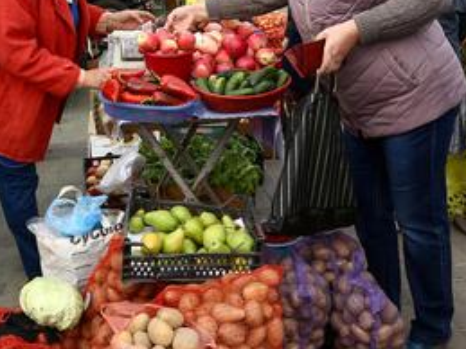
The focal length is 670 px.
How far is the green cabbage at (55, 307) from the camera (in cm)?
269.3
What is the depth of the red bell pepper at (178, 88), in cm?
281.4
